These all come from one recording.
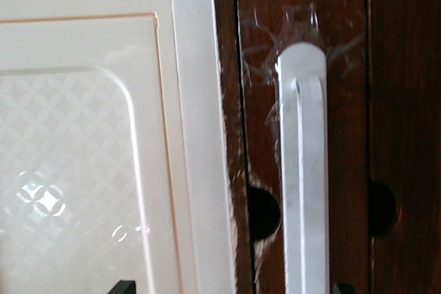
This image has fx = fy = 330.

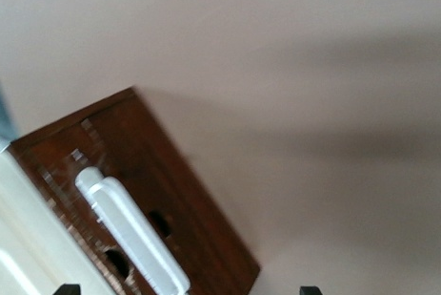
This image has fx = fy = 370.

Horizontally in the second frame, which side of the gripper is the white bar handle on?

left

